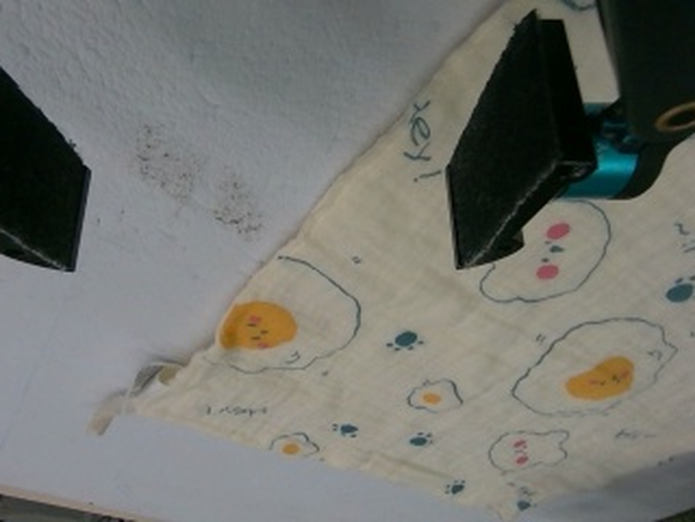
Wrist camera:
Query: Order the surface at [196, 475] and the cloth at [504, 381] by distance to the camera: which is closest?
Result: The cloth at [504, 381].
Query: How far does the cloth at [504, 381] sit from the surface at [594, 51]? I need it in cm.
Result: 16.7 centimetres.
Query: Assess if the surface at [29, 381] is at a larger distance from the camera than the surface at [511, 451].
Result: No.
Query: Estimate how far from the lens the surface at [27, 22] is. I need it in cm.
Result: 12.0 centimetres.
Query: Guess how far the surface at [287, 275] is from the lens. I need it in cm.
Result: 18.9 centimetres.
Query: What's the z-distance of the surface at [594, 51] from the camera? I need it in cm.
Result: 13.6 centimetres.
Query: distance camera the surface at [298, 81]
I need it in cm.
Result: 13.7 centimetres.
